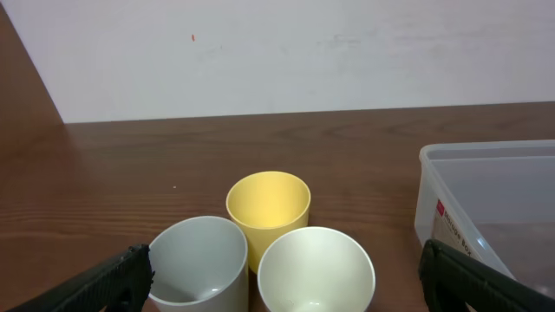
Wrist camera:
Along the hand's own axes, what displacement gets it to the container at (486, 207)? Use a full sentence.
The fingertips will meet the container at (486, 207) after a gripper-frame move of 22.9 cm right, 11.4 cm down and 18.1 cm forward.
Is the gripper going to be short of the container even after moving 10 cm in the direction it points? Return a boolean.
True
